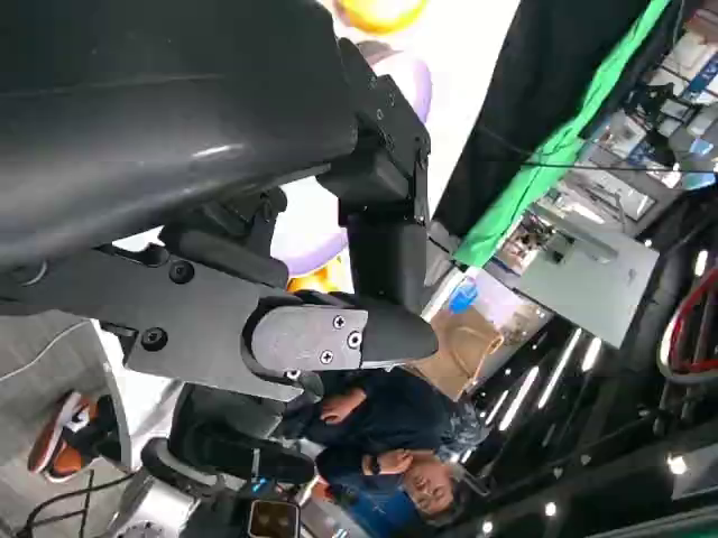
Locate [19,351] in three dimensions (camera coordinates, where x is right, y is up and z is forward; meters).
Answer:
(-0.923, -0.217, 1.167)

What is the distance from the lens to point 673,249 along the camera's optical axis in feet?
14.384

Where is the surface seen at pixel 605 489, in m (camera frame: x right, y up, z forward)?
(1.764, -1.614, 3.210)

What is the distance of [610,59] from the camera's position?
663 millimetres

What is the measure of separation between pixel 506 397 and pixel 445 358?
12.895 feet

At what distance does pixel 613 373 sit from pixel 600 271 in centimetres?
306.5

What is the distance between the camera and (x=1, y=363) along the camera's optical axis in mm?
1139

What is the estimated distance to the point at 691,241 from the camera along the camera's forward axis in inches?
170.19

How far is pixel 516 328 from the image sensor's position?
533.9 cm

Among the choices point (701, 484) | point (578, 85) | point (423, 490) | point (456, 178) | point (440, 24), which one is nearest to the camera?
point (440, 24)

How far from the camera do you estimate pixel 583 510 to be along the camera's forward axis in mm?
3374

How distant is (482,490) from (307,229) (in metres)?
4.925

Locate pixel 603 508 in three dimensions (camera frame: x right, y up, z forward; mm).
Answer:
(1759, -1766, 3229)

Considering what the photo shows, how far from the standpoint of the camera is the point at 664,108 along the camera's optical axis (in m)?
1.040

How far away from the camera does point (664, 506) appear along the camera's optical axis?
9.144 ft

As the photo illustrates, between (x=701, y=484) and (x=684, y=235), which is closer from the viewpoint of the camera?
(x=701, y=484)

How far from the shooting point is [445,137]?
1.927 ft

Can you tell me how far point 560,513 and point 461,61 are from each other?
4086 mm

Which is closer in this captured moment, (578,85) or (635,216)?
(578,85)

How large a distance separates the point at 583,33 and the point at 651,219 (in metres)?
4.763

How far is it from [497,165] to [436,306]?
560 mm

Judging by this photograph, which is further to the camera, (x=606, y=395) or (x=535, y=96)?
(x=606, y=395)

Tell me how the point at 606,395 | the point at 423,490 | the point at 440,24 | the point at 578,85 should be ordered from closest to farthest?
the point at 440,24
the point at 578,85
the point at 423,490
the point at 606,395
